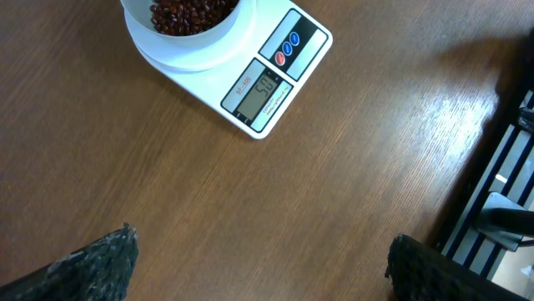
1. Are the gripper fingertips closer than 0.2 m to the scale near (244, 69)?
nope
